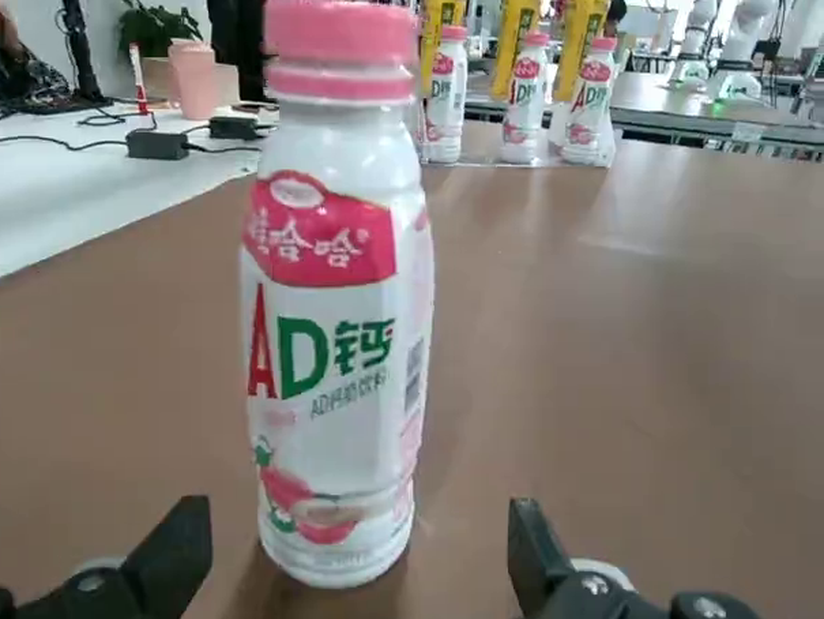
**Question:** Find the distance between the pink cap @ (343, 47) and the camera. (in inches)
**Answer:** approx. 4.9 inches

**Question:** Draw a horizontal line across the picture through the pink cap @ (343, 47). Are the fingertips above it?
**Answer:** no

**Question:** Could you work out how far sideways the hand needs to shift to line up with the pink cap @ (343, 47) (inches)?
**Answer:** left by 0.1 inches

